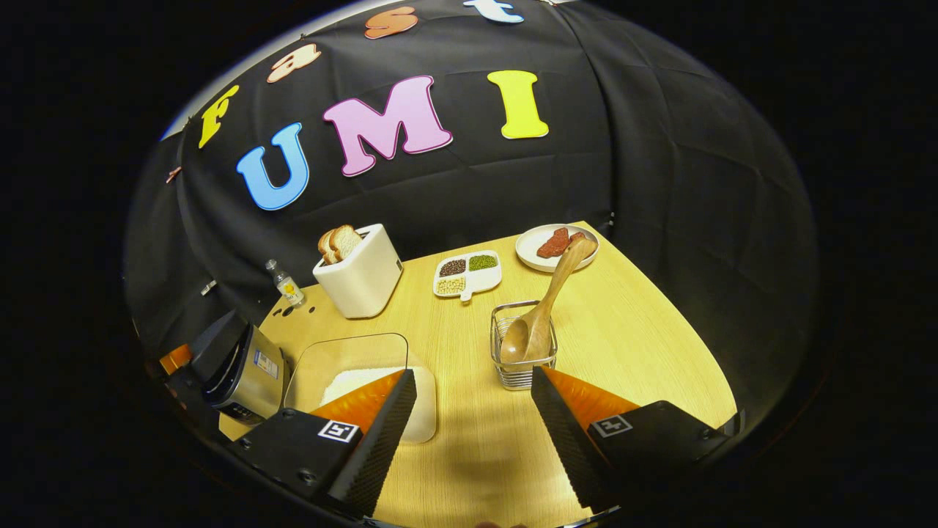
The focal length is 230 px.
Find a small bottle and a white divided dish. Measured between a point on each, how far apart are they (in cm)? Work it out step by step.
Small bottle: at (284, 283), depth ~ 57.1 cm
White divided dish: at (484, 279), depth ~ 50.6 cm
Difference across the image ~ 62.0 cm
Depth difference = 57.1 - 50.6 = 6.5 cm
Total distance = sqrt(difference across the image**2 + depth difference**2) = sqrt(62.0**2 + 6.5**2) = 62.3 cm
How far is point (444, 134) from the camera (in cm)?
58.8
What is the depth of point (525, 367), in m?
0.25
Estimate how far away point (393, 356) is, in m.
0.31
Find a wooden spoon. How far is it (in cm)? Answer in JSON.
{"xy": [525, 342], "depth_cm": 27.5}
